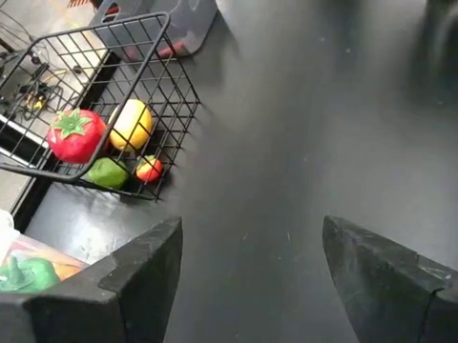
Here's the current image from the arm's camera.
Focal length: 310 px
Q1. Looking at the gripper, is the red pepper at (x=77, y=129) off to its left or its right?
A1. The red pepper at (x=77, y=129)? left.

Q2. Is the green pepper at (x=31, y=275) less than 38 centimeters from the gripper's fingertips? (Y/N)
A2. Y

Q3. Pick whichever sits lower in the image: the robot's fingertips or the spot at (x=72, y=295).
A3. The spot at (x=72, y=295) is lower in the image.

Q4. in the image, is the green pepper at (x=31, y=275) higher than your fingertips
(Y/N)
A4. N.

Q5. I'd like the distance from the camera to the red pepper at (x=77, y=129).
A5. Estimated at 37.1 centimeters.

